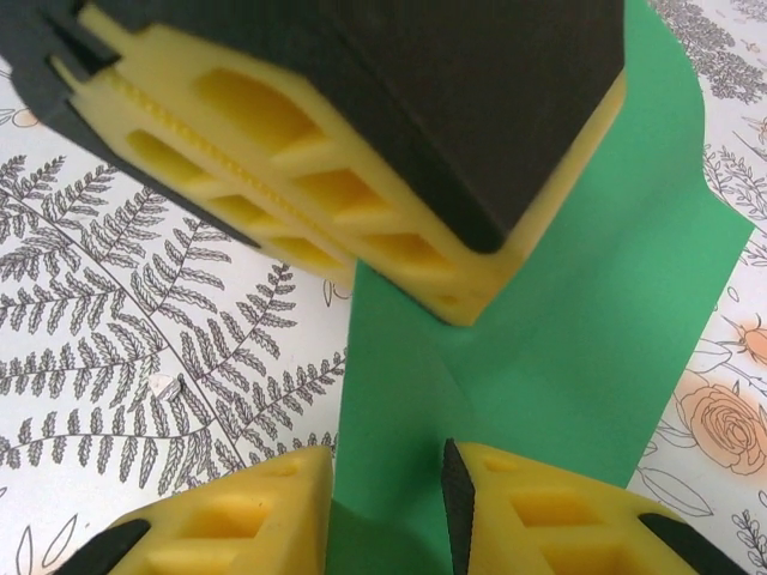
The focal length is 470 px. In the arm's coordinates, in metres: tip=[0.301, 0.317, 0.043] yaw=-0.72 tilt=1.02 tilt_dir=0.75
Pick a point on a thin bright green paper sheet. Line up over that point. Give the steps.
Thin bright green paper sheet: pixel (563, 376)
Where the gripper would land: (392, 465)
Offset right in the image ≈ 0.056 m
Offset up in the image ≈ 0.030 m
Image right, in the arm's axes = (cos(yaw), sin(yaw)) = (cos(-0.72), sin(-0.72)) = (0.752, -0.659)
Image up, in the arm's axes = (-sin(yaw), cos(yaw)) = (0.659, 0.752)
Move = offset right · image right + offset up · image up = 0.056 · (0.752, -0.659) + 0.030 · (0.659, 0.752) = (0.062, -0.014) m
New position = tip + move = (0.301, 0.317) + (0.062, -0.014) = (0.363, 0.303) m
Length of the move = √(0.062² + (-0.014)²) = 0.064 m
Already lined up (within 0.02 m)? 0.064 ≥ 0.02, so no
